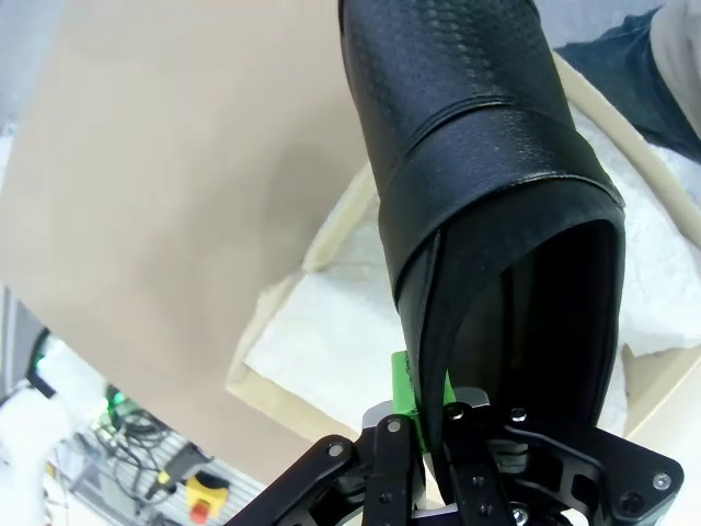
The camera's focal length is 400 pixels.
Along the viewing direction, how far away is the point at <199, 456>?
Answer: 667 mm
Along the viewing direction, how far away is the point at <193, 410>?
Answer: 479 mm
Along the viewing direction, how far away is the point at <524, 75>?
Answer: 97 mm
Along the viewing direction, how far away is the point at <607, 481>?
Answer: 69 mm
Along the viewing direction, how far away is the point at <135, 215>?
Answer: 390 mm
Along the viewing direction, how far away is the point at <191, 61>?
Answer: 328 mm
